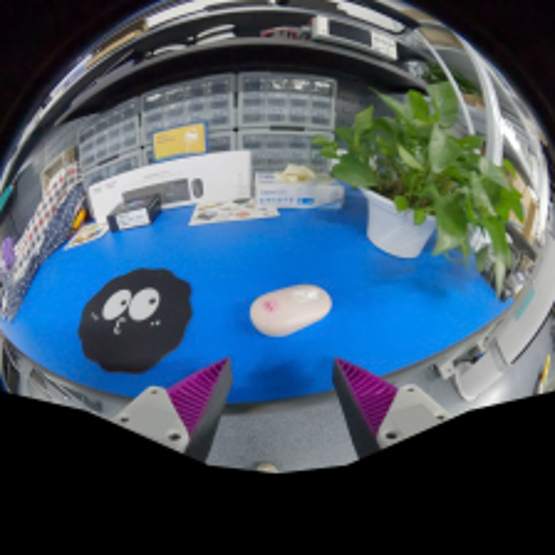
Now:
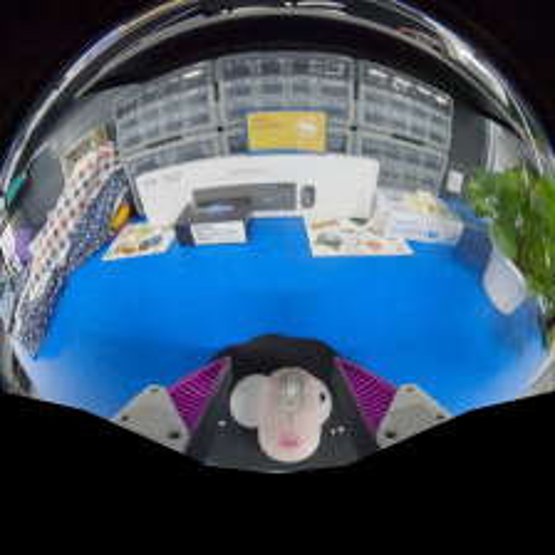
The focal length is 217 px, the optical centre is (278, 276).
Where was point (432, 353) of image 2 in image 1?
[262, 277]
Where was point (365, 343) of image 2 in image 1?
[200, 270]
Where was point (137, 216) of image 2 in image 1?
[90, 220]
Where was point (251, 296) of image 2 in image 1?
[140, 251]
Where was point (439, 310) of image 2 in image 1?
[286, 250]
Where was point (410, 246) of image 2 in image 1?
[279, 212]
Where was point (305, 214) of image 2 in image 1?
[198, 202]
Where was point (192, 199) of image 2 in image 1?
[121, 200]
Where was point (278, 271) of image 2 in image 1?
[162, 236]
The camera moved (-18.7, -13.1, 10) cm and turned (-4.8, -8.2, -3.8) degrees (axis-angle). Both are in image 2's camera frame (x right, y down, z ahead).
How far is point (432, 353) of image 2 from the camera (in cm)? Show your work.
Same point in image 1: (262, 277)
Lens distortion: too large to triangulate
Depth ≈ 22.6 cm
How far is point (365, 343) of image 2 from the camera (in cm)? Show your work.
Same point in image 1: (200, 270)
Lens distortion: too large to triangulate
Depth ≈ 25.1 cm
